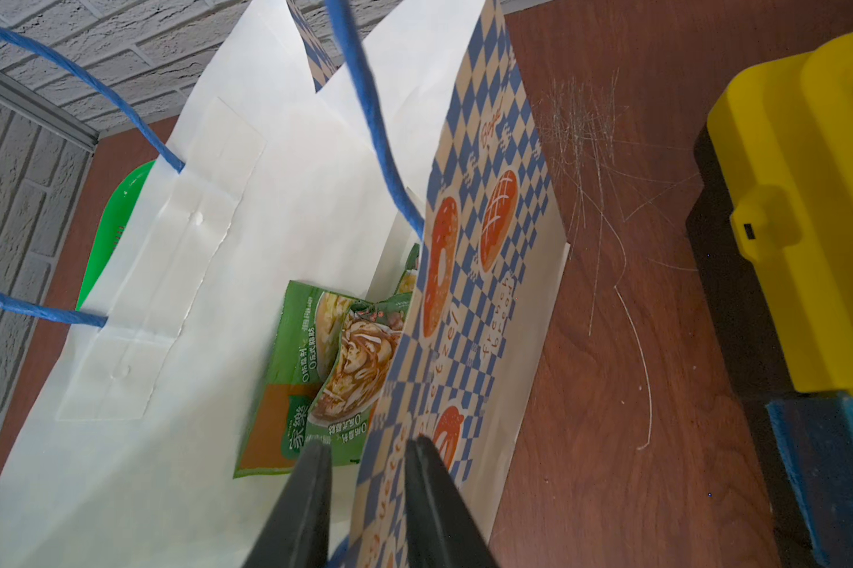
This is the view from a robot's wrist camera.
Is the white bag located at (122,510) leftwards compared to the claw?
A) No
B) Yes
B
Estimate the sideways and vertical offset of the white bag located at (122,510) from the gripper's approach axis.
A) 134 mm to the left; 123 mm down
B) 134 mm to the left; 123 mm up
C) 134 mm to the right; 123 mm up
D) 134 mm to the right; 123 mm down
A
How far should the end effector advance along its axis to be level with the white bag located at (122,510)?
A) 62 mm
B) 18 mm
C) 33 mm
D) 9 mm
A
